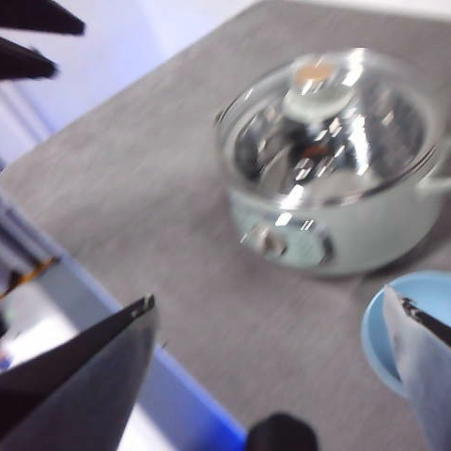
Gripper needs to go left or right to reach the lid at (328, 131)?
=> Aligning the TCP with the lid at (328, 131) requires a shift to the right.
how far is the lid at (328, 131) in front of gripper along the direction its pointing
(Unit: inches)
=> The approach depth from the fingertips to the lid at (328, 131) is about 16.5 inches.
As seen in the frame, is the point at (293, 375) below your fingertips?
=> Yes.
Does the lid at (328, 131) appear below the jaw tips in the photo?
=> No.
